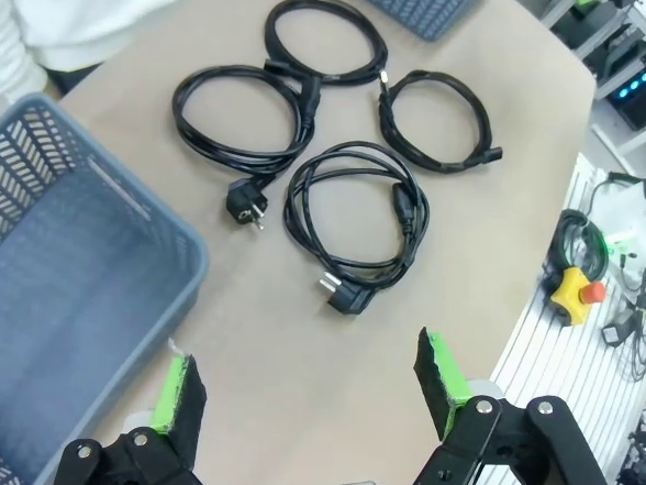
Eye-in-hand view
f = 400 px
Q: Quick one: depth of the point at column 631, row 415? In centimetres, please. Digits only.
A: 64.2
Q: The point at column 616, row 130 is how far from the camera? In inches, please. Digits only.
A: 73.3
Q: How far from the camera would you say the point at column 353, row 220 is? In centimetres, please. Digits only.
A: 43.0
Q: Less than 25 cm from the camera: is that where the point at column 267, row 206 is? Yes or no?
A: No
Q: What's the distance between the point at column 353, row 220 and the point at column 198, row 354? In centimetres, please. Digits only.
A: 21.2
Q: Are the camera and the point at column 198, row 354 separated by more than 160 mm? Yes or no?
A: Yes
